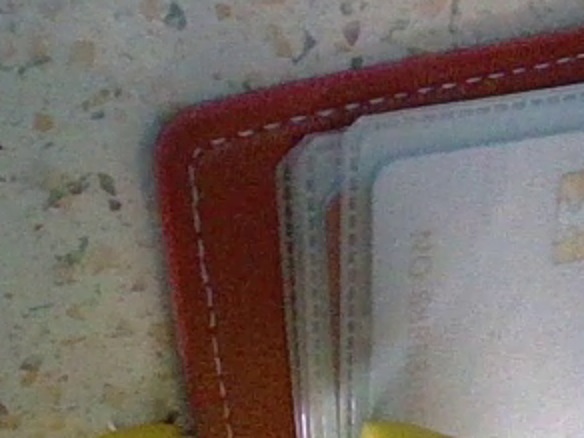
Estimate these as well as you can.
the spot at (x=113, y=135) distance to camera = 7.3 cm
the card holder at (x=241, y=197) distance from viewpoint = 8.0 cm
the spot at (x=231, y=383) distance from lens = 9.0 cm
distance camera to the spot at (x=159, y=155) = 7.6 cm
